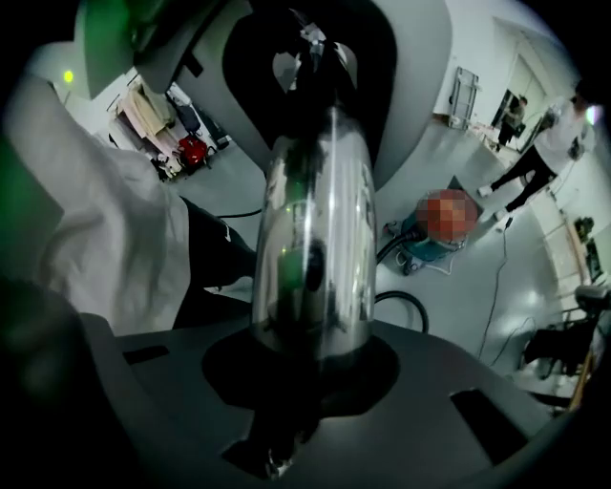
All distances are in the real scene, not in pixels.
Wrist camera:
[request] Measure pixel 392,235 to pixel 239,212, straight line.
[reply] about 1.24 m
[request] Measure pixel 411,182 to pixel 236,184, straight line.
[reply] about 1.70 m
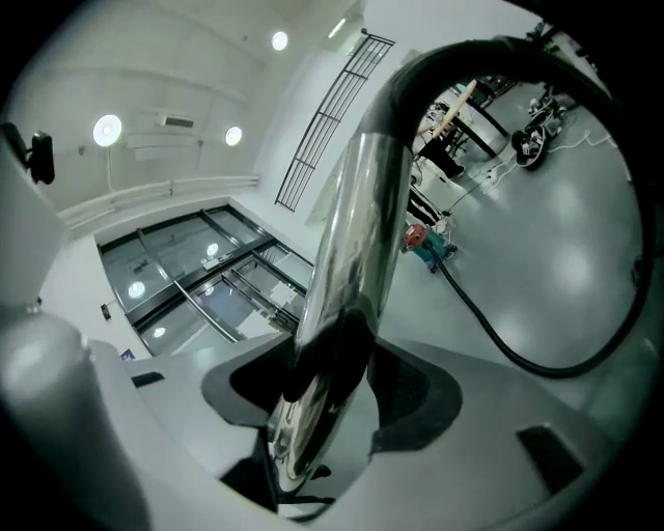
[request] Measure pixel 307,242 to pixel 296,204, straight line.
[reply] about 1.56 m
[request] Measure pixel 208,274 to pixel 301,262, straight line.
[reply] about 2.25 m
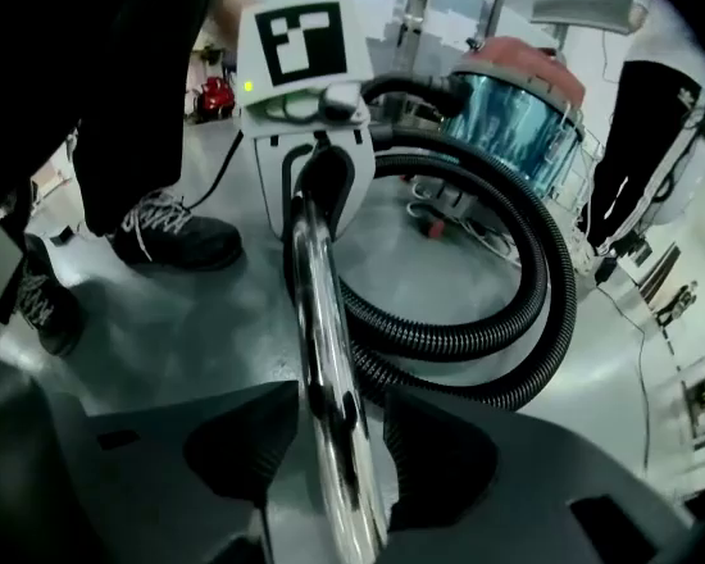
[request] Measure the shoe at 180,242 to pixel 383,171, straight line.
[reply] about 0.32 m
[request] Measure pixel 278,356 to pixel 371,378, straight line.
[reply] about 0.10 m
